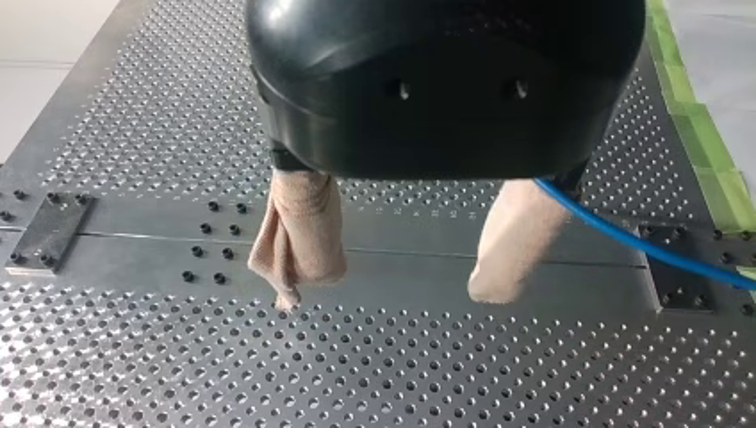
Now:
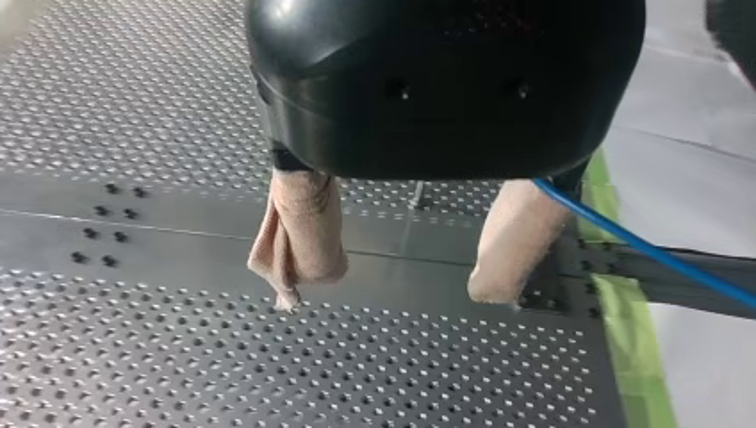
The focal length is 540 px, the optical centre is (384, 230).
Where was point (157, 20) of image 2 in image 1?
[238, 40]
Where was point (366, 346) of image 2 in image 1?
[498, 357]
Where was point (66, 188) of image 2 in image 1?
[169, 208]
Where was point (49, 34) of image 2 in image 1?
[135, 63]
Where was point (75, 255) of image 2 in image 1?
[186, 275]
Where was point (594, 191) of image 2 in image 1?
[720, 179]
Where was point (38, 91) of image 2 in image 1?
[131, 117]
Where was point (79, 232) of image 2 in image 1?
[188, 252]
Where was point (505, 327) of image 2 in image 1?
[649, 329]
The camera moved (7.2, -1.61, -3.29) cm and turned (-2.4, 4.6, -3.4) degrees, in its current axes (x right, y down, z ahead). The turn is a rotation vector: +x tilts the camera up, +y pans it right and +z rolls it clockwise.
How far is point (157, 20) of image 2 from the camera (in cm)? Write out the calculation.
Same point in image 1: (238, 40)
Lens distortion: small
With the camera's turn undone = (238, 40) rotated by (2.4, -4.6, 3.4) degrees = (200, -1)
Parallax in x = 200 - 157 = 43 px
Pixels from centre = 200 - 384 = -184 px
Depth = (focal length · move right - pixels from centre · move ahead) / parallax = (540 · 7.2 - (-184) · (-3.29)) / 43 = (3888 - 605.36) / 43 = 3282.64 / 43 = 76.3 cm
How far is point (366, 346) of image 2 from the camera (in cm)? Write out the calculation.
Same point in image 1: (498, 357)
Lens distortion: small
With the camera's turn undone = (498, 357) rotated by (2.4, -4.6, 3.4) degrees = (446, 337)
Parallax in x = 446 - 366 = 80 px
Pixels from centre = 446 - 384 = 62 px
Depth = (focal length · move right - pixels from centre · move ahead) / parallax = (540 · 7.2 - 62 · (-3.29)) / 80 = (3888 - (-203.98)) / 80 = 4091.98 / 80 = 51.1 cm
